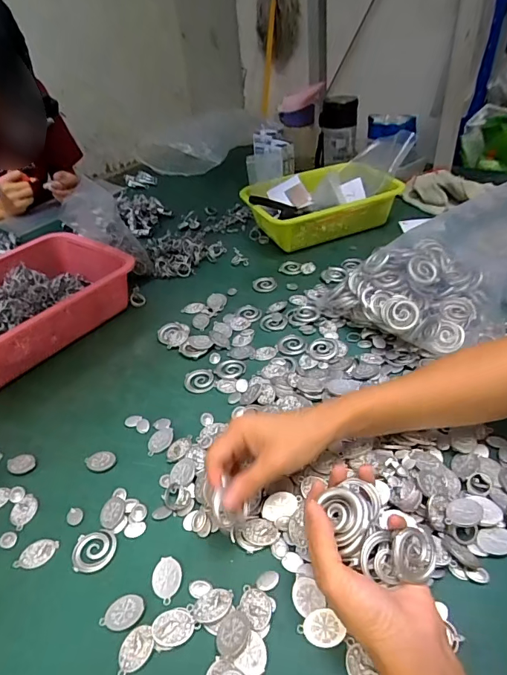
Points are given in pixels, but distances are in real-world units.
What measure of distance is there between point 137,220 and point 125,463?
63.2 cm

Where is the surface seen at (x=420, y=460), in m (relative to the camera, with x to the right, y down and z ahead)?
(0.157, 0.116, 0.394)

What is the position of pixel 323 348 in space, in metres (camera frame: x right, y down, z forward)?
(0.091, 0.015, 0.563)

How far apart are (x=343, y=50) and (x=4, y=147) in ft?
4.22

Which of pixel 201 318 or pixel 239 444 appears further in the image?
pixel 201 318

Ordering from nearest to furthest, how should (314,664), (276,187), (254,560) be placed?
(314,664) → (254,560) → (276,187)

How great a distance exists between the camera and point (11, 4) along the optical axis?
190.4cm

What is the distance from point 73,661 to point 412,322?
0.47m

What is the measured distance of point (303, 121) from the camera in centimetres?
100.4

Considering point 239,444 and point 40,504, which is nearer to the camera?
point 239,444

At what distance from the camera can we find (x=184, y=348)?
59.7cm

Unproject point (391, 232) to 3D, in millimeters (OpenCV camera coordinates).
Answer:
(263, -197, 838)

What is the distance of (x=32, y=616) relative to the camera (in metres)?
0.34

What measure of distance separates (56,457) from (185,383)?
16.8 centimetres

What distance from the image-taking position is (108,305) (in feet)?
2.21

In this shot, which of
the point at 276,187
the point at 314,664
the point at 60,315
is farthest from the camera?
the point at 276,187

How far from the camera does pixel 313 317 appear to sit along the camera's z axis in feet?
2.05

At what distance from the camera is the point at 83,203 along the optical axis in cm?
97.5

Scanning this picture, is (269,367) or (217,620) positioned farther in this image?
(269,367)

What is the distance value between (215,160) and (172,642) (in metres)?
1.08

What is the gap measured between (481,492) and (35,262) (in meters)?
0.76

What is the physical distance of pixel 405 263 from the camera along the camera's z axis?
0.56 metres

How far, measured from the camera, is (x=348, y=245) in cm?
78.5
